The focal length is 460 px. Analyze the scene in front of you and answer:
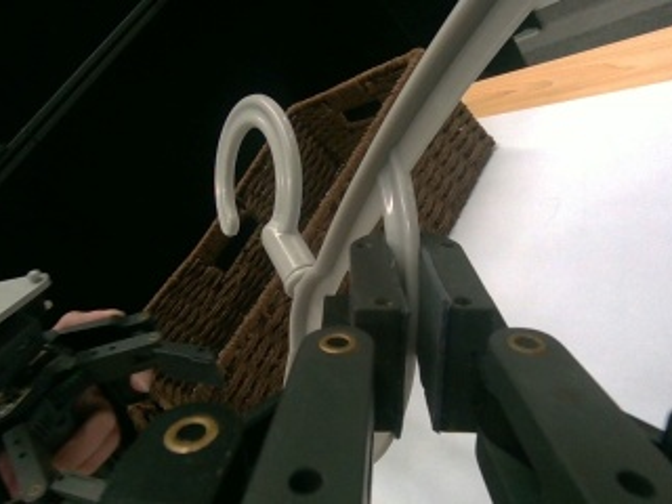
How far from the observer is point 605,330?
0.262 metres

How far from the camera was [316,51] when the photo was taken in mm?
1180

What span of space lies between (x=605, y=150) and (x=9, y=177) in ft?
3.646

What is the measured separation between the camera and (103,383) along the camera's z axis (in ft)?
0.940

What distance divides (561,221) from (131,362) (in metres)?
0.309

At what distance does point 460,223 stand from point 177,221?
0.875 metres

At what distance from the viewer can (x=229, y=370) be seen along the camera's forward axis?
32.3cm

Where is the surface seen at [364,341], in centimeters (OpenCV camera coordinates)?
(0.5, 1.4, 7.4)

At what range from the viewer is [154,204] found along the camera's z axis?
110.2 cm

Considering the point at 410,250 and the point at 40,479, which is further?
the point at 40,479

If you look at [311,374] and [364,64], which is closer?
[311,374]

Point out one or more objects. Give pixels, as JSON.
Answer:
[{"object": "hook", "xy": [286, 177]}, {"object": "hanger", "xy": [404, 229]}]

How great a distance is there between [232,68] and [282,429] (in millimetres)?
1180

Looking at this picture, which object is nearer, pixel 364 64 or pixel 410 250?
pixel 410 250

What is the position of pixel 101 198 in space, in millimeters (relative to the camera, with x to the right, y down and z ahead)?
(-529, -121, 1057)

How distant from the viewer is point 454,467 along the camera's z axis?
0.280 m

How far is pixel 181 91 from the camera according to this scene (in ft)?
3.555

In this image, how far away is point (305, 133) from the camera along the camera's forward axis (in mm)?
611
